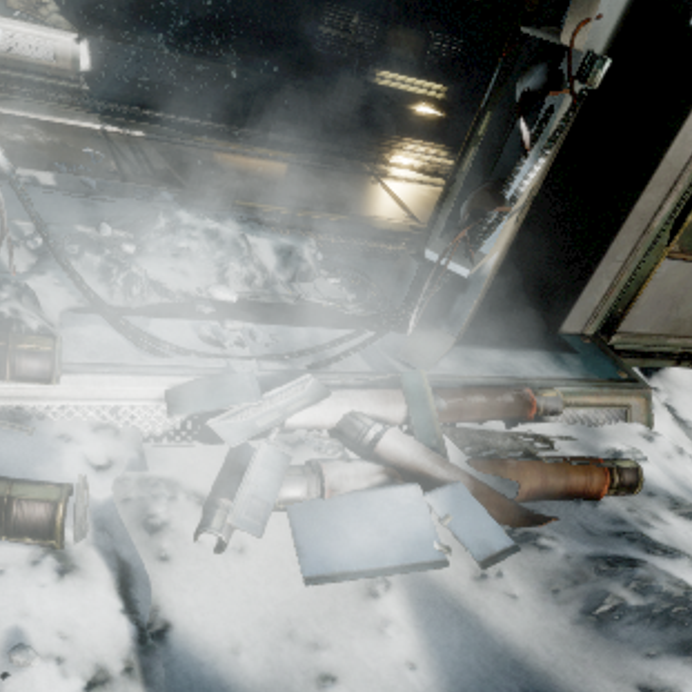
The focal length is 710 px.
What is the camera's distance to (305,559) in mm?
3499

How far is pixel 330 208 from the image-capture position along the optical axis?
8633 mm

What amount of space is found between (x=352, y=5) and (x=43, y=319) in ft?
33.9

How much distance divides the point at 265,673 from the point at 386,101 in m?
10.3

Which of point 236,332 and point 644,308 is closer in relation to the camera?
point 236,332

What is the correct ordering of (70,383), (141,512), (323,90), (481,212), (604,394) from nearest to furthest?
(141,512), (70,383), (481,212), (604,394), (323,90)

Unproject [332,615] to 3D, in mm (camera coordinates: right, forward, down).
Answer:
(-70, 3474, 1386)

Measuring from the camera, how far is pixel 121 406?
403 cm

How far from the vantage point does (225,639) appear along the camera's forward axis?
316 cm

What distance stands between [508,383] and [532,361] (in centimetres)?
54

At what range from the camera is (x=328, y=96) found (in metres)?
11.4

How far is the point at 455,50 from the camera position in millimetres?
14143

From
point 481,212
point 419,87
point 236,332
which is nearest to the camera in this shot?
point 236,332

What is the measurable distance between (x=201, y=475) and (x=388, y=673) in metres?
1.49

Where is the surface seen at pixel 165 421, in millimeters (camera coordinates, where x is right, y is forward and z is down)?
(-1082, 4151, 463)

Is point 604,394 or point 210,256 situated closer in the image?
point 210,256

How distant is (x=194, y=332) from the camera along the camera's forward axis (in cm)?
457

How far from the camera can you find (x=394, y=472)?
4132 mm

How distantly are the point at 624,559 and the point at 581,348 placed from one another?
261 cm

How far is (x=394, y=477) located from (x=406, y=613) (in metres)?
0.80

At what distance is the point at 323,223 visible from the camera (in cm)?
820

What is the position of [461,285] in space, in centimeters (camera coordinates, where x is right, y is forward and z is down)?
(81, 541, -38)

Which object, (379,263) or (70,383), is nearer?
(70,383)
